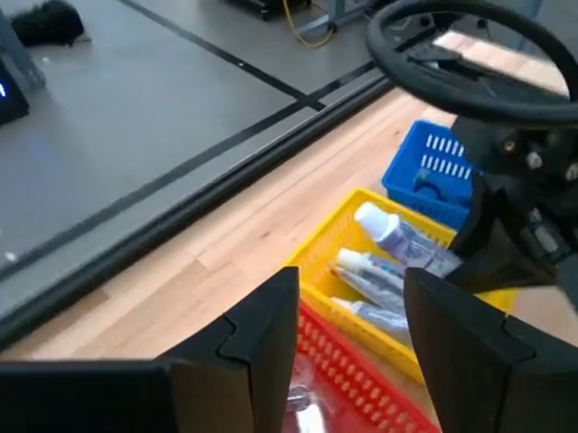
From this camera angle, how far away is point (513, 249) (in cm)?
20.3

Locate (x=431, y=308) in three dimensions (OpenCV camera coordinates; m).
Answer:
(0.031, 0.020, 0.083)

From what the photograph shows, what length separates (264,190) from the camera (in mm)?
430

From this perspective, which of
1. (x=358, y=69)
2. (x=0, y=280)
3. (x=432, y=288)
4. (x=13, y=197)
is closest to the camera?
(x=432, y=288)

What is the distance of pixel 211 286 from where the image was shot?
35.4 cm

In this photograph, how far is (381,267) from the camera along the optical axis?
32.5cm

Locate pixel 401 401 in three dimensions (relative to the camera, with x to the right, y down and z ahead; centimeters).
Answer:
(6.8, 11.1, 22.7)

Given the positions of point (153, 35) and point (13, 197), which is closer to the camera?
point (13, 197)

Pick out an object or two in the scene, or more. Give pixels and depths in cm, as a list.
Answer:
- yellow basket (340,223): 34.3 cm

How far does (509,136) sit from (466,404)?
140mm

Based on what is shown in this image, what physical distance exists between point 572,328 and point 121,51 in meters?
2.810

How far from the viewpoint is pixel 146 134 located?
1934 mm

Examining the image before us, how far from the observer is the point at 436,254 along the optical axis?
9.84 inches

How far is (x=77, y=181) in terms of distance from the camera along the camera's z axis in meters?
1.733

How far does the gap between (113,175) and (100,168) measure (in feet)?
0.265

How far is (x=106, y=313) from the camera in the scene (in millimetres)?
342

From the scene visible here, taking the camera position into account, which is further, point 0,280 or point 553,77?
point 0,280

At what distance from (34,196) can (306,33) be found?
187.5 cm
